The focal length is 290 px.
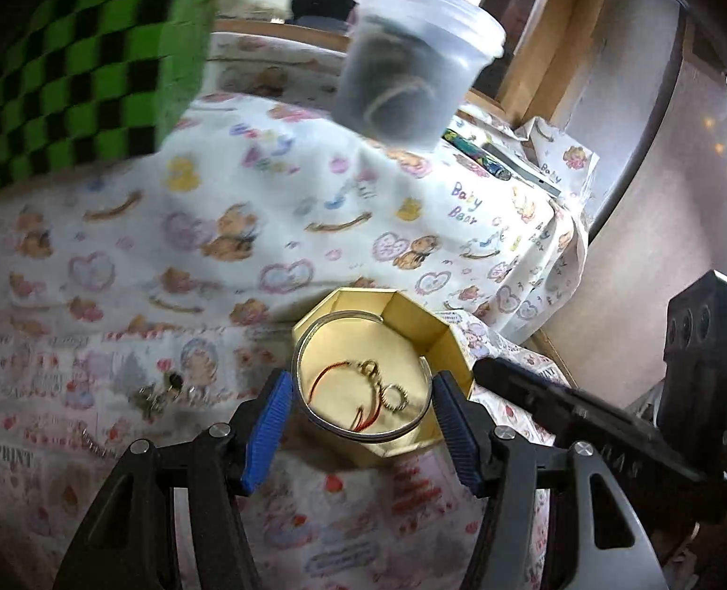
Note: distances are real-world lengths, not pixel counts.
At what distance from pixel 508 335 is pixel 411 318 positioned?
0.825ft

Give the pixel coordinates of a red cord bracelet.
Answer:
(330, 369)

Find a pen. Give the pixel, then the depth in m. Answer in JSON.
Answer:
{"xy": [474, 153], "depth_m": 0.213}

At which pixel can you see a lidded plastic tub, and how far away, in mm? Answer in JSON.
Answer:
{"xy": [408, 70], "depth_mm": 122}

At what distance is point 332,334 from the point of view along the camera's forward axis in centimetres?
22.4

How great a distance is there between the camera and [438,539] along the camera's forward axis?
0.439 ft

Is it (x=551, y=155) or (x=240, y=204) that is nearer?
(x=240, y=204)

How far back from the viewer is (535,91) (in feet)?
0.904

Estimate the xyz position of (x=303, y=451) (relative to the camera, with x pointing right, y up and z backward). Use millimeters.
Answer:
(-36, -96, -156)

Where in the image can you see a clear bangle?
(309, 409)

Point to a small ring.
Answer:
[395, 398]

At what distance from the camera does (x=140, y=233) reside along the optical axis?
0.117 meters

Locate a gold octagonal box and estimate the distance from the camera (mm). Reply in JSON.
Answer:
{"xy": [411, 315], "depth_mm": 230}

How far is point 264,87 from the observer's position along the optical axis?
16.9cm

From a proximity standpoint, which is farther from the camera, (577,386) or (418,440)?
(577,386)

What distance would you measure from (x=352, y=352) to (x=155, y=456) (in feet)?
0.549

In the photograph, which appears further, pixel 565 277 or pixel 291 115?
pixel 565 277

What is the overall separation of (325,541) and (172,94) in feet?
0.767

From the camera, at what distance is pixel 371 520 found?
136 mm

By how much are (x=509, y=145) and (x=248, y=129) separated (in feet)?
1.054

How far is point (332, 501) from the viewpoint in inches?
5.47

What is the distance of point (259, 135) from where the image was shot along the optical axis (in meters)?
0.113

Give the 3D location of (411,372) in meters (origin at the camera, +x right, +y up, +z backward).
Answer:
(0.038, -0.062, -0.222)
